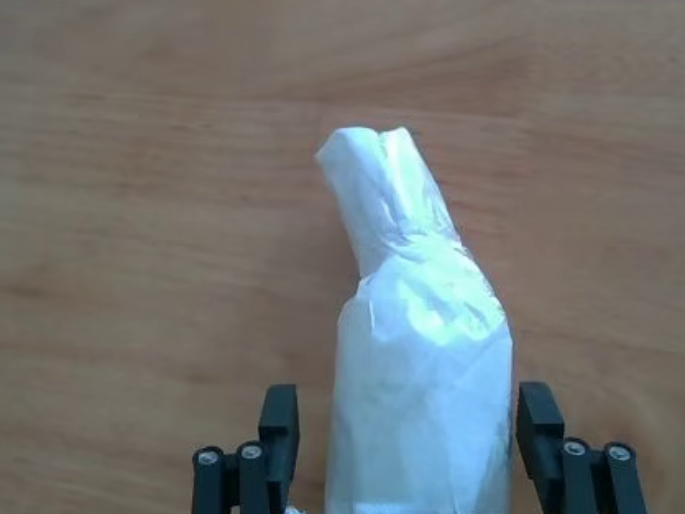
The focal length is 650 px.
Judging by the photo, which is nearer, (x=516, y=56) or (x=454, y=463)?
(x=454, y=463)

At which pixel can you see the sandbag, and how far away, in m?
(418, 385), 0.151 m

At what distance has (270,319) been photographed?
0.721ft

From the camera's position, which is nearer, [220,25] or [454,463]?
[454,463]

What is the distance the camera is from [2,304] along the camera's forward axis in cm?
24.7

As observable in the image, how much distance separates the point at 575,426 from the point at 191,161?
16.5 cm

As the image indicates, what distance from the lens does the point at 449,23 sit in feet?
0.806

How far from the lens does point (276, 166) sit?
24.1 centimetres

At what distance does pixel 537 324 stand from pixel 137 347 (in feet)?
0.444

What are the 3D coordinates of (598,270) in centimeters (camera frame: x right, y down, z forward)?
(8.1, 0.4, 20.0)

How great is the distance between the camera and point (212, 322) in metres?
0.225

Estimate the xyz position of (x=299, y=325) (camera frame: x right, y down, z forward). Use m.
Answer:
(-0.014, 0.023, 0.217)

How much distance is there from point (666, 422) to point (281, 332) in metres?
0.120

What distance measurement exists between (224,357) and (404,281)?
8.3 centimetres

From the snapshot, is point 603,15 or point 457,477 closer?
point 457,477

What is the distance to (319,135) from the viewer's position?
24.1 centimetres

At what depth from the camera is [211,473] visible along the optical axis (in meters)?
0.141

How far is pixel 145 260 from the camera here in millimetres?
240
